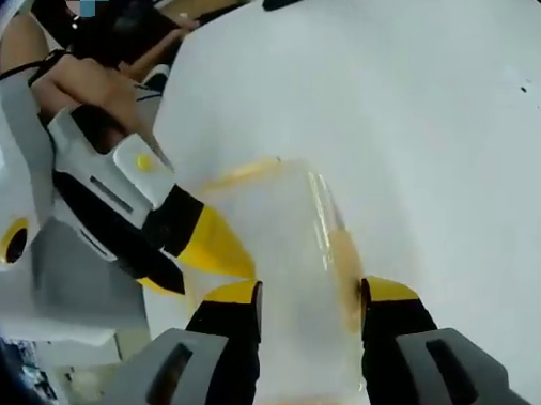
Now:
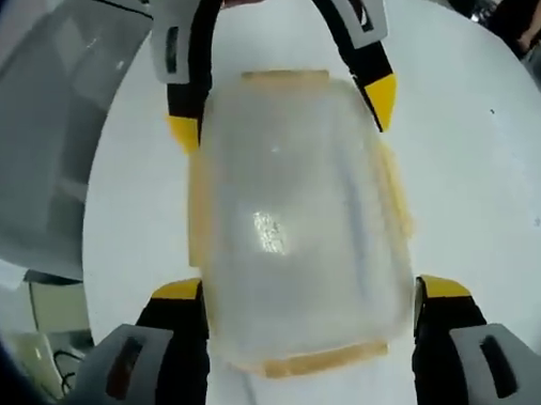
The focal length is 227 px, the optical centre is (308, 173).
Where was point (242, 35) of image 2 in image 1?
[232, 94]
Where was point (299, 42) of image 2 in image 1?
[285, 84]
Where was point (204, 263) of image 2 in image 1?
hidden
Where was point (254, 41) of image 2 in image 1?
[244, 97]
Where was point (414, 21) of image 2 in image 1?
[412, 4]
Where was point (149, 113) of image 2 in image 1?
hidden
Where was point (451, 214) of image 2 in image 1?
[469, 250]
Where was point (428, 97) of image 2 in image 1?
[437, 103]
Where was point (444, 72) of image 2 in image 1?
[455, 58]
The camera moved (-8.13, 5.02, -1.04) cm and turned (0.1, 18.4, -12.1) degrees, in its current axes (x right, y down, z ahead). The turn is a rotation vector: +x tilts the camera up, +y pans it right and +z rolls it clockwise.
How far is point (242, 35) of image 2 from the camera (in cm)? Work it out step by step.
Match in image 1: (232, 94)
Lens distortion: too large to triangulate
Depth ≈ 27.2 cm
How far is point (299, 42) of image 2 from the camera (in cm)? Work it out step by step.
Match in image 1: (285, 84)
Lens distortion: too large to triangulate
Depth ≈ 27.7 cm
